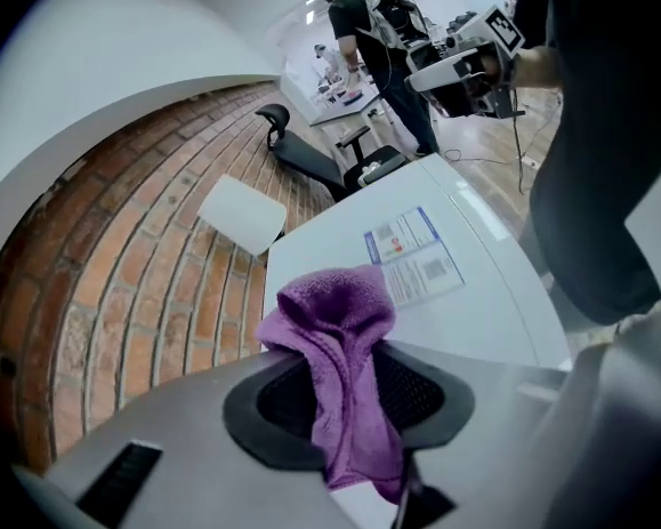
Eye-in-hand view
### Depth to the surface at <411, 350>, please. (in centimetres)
8.7 centimetres

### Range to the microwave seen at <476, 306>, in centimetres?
9.8 centimetres

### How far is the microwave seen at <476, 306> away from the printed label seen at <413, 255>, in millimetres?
66 millimetres

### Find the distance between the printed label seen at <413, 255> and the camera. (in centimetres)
14.2 centimetres

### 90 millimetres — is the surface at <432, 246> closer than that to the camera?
no

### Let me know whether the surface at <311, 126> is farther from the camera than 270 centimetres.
no

